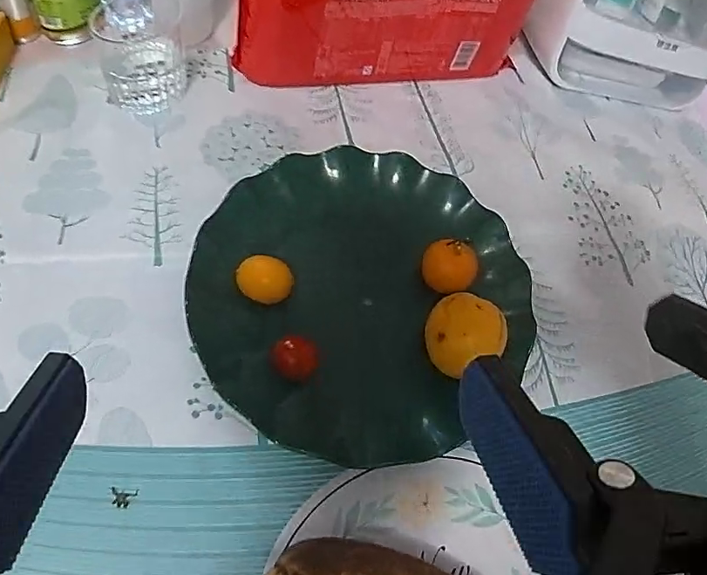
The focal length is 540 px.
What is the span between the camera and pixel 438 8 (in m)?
0.42

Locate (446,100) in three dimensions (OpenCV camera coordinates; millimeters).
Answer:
(96, -180, 503)

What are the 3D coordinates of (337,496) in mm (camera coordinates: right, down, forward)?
(-6, 129, 316)

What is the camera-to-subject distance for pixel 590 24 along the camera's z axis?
0.45 metres

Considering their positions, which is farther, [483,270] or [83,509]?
[483,270]

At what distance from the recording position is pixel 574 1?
1.459 feet

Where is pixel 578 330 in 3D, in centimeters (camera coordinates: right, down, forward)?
(18.0, 3.7, 40.1)

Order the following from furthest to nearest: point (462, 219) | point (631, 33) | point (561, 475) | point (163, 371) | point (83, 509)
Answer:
point (631, 33) > point (462, 219) > point (163, 371) > point (83, 509) > point (561, 475)

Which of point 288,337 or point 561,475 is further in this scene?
point 288,337

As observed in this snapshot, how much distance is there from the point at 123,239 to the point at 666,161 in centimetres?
55.9

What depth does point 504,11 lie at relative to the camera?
0.43 metres

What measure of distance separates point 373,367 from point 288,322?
65mm

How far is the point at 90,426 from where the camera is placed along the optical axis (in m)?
0.30

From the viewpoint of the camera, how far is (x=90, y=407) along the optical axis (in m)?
0.31

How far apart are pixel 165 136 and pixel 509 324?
31.7cm

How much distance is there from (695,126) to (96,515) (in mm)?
745

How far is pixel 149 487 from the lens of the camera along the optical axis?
0.970 ft

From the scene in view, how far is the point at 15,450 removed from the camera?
75mm

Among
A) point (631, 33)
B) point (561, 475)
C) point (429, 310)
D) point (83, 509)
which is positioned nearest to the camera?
point (561, 475)

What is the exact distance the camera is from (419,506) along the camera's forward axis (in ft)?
1.05

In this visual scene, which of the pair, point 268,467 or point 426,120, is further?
point 426,120

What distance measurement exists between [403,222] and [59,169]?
0.29 meters

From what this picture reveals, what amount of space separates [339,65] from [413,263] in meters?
0.20
